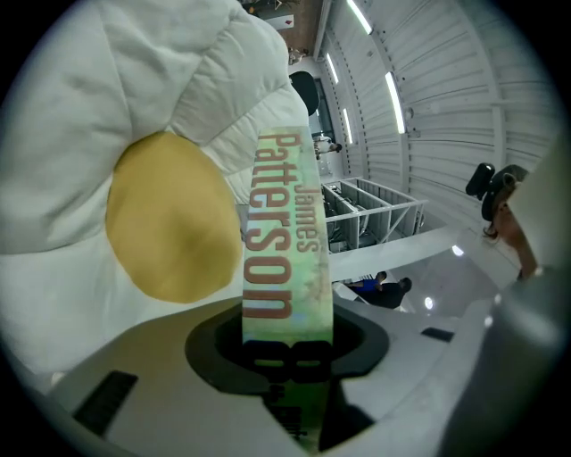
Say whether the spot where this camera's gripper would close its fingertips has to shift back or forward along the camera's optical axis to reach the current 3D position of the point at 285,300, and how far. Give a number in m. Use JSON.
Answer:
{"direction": "back", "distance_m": 0.046}

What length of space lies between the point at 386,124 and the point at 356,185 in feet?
6.233

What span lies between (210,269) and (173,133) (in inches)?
12.30

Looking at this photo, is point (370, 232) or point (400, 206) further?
point (370, 232)

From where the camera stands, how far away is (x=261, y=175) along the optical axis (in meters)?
0.089

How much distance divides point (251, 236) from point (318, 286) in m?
0.046

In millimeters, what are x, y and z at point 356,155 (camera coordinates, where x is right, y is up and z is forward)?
(2798, 2878, 4610)

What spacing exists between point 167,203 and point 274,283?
0.792 feet

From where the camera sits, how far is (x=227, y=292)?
31.4 cm

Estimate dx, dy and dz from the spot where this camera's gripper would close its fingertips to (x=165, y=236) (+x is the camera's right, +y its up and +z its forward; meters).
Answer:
(-0.207, 0.040, 0.069)

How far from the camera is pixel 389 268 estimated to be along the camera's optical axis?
143.3 cm

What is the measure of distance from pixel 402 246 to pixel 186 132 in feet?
7.073

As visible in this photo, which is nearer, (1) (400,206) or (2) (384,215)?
(1) (400,206)

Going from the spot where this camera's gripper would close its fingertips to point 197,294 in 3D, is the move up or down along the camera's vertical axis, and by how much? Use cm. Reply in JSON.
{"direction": "down", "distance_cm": 8.1}

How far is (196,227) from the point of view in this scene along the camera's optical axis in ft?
0.826

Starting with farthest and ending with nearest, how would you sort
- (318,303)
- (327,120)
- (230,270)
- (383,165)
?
1. (327,120)
2. (383,165)
3. (230,270)
4. (318,303)

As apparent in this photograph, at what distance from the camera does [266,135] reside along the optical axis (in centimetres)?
10.1

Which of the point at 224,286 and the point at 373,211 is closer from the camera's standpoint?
the point at 224,286

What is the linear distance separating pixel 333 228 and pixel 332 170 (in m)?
4.874

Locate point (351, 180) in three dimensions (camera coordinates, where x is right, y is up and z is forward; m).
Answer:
(1.768, 1.272, 3.283)

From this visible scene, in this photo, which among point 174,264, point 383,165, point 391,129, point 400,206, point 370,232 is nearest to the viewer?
point 174,264

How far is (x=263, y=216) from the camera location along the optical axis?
79 millimetres

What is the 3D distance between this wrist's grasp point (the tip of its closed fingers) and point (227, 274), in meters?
0.281

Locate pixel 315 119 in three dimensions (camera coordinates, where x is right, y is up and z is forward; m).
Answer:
(1.223, 4.522, 4.616)

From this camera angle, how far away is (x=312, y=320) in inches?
2.38

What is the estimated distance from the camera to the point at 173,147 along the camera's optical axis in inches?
7.80

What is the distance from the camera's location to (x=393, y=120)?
2.205 m
